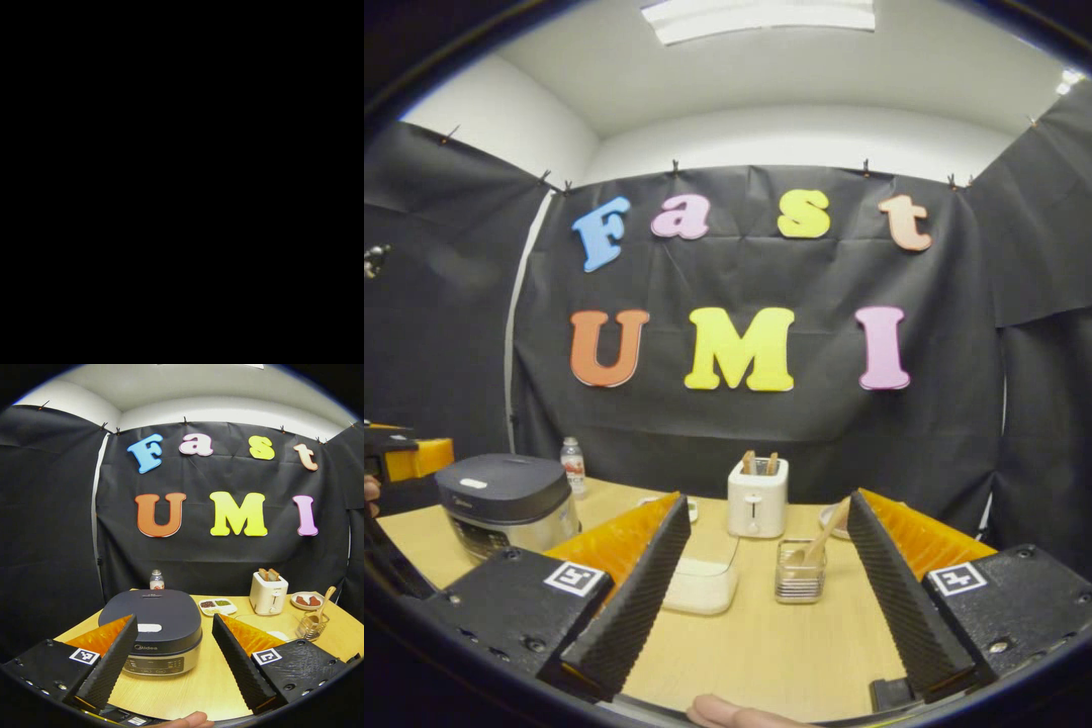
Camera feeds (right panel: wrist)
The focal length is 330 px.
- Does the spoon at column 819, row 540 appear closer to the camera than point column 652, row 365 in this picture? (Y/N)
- Y
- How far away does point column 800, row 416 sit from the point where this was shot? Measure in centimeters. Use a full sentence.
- Looking through the camera, point column 800, row 416 is about 97.6cm away.
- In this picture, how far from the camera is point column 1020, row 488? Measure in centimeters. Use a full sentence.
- The range from the camera to point column 1020, row 488 is 62.9cm.
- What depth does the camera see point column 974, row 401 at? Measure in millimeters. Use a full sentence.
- The z-distance from the camera to point column 974, row 401 is 841mm.
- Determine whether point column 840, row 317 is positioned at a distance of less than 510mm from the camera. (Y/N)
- N
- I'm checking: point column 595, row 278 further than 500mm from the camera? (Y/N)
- Y
